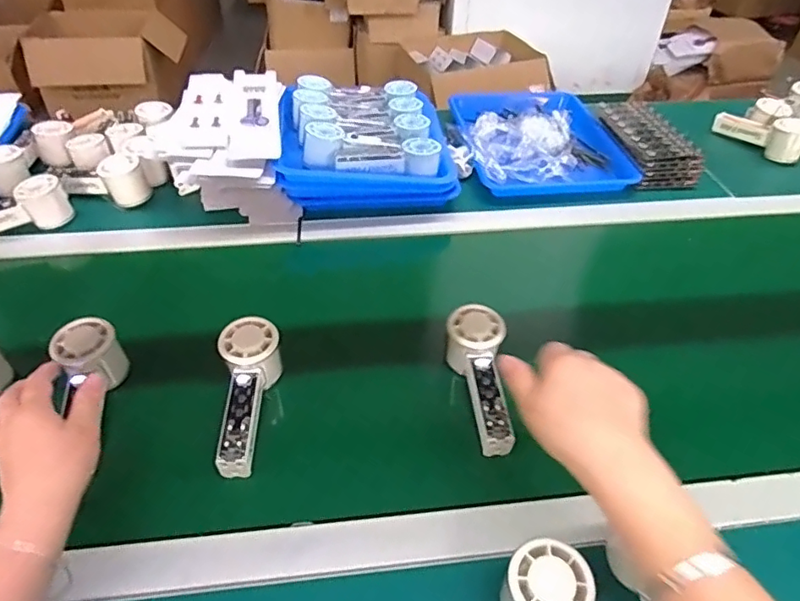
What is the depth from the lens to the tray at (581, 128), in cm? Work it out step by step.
Opposite edges: (475, 170), (636, 165)
True size across the line of sight ≈ 27.9 cm
Size in the image = √((636 - 475)² + (170 - 165)²) = 161 px
Focal length ≈ 550 px
Distance from the camera = focal length · true size / size in the image = 550 · 27.9 / 161 = 95.3 cm
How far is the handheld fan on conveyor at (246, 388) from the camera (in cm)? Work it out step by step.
Opposite edges: (250, 315), (247, 477)
True size across the line of sight ≈ 15.7 cm
Size in the image = √((250 - 247)² + (477 - 315)²) = 162 px
Distance from the camera = focal length · true size / size in the image = 550 · 15.7 / 162 = 53.3 cm
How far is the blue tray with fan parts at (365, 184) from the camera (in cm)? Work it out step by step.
Opposite edges: (274, 165), (458, 176)
True size across the line of sight ≈ 28.8 cm
Size in the image = √((458 - 274)² + (176 - 165)²) = 184 px
Distance from the camera = focal length · true size / size in the image = 550 · 28.8 / 184 = 86.1 cm
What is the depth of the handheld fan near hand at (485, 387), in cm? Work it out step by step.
Opposite edges: (473, 304), (485, 457)
True size across the line of sight ≈ 15.4 cm
Size in the image = √((485 - 473)² + (457 - 304)²) = 153 px
Distance from the camera = focal length · true size / size in the image = 550 · 15.4 / 153 = 55.4 cm
